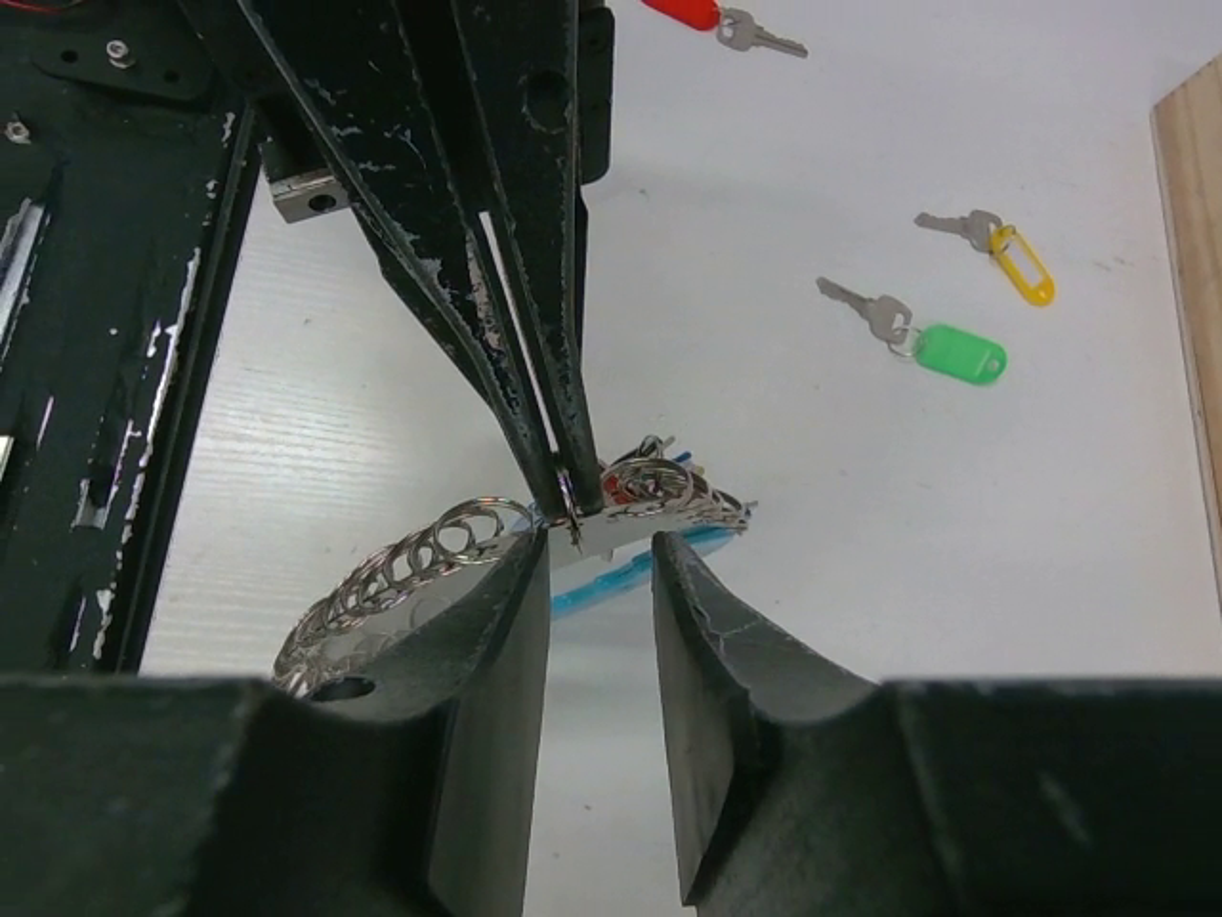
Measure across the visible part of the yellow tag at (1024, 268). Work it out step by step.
Real size ≈ 4.7 cm
Endpoints: (997, 232), (1049, 302)
Size in the image = √((1049 − 997)² + (302 − 232)²) = 87 px
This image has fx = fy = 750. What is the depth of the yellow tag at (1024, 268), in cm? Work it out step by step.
Depth = focal length × real size / size in the image = 750 × 4.7 / 87 = 40.5 cm
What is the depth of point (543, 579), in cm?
12.6
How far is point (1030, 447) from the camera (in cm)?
37.3
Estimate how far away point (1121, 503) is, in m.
0.376
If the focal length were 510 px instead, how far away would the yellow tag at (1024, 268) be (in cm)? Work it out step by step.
Depth = focal length × real size / size in the image = 510 × 4.7 / 87 = 27.6 cm
